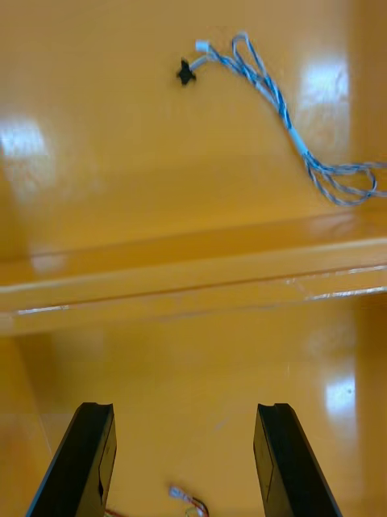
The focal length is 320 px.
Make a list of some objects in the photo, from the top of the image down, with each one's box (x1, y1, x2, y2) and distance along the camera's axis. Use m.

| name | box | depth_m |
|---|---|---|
| blue white cable bundle | [189, 32, 387, 206] | 0.223 |
| black star-shaped plastic part | [177, 59, 196, 86] | 0.206 |
| red wire with connector | [169, 485, 210, 517] | 0.293 |

